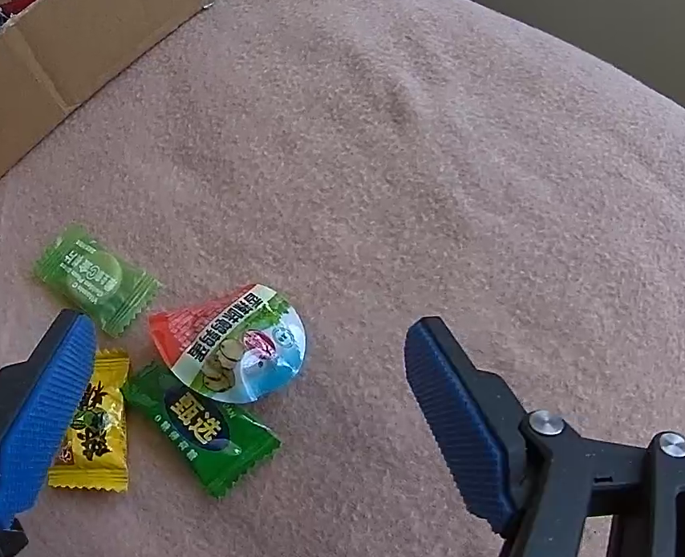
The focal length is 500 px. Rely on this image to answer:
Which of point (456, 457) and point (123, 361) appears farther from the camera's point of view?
point (123, 361)

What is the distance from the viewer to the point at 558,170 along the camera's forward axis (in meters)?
0.167

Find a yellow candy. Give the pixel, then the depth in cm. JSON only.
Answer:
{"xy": [95, 428], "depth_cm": 13.0}

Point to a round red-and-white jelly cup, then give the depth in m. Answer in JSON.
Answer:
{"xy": [233, 345], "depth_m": 0.130}

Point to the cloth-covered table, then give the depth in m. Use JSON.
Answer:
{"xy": [481, 164], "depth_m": 0.169}

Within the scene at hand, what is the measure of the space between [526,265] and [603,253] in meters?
0.030

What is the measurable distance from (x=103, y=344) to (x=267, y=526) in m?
0.078

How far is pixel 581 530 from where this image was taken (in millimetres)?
59

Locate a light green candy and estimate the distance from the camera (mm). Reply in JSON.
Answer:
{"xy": [95, 278], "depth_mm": 153}

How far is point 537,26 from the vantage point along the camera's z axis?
566mm

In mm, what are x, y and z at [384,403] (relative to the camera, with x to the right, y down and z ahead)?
(13, 36, 140)

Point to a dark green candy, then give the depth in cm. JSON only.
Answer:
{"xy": [205, 428], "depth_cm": 13.3}

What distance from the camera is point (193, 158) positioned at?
0.582 feet

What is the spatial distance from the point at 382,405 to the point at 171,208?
99 millimetres

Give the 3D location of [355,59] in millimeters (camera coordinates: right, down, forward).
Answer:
(8, -88, 190)

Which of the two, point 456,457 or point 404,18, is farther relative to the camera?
point 404,18

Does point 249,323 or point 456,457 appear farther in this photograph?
point 249,323

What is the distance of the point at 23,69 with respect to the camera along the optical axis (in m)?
0.150

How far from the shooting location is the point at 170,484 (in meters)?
0.131

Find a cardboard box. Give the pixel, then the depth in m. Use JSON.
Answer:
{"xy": [79, 37], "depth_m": 0.164}

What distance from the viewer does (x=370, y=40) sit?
0.194 m

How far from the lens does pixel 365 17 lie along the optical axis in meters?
0.200
